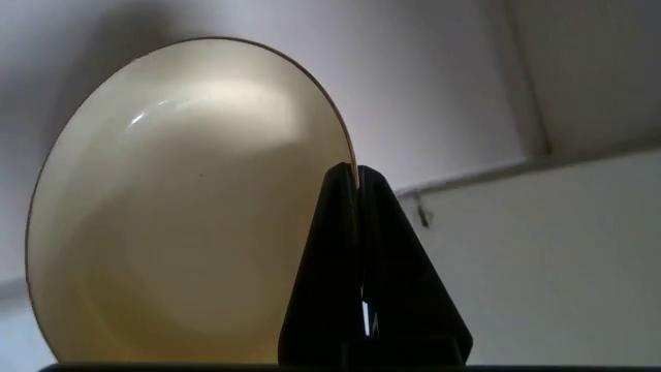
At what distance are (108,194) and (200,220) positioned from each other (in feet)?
0.150

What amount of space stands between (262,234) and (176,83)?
0.080 metres

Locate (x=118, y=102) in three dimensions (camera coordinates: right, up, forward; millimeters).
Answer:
(-97, 37, 154)

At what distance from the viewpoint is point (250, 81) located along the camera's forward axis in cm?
15.0

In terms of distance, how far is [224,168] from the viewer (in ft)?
0.523

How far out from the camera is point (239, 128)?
0.157 m

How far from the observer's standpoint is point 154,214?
161mm

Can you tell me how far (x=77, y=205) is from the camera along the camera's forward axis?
6.03 inches

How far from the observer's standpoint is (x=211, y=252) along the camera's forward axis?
15.5cm

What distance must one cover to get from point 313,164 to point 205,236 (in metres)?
0.061

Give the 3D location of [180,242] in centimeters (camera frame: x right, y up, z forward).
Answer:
(-7.0, -2.7, 15.8)

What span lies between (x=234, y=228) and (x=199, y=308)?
0.039 m

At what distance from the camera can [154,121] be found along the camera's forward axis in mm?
161

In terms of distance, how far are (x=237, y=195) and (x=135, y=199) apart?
5.0 cm

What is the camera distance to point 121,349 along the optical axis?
140 millimetres

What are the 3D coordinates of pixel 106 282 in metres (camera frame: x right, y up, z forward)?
(-0.100, -0.045, 0.151)

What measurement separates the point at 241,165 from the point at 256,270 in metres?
0.048

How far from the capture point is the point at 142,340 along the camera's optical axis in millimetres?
145
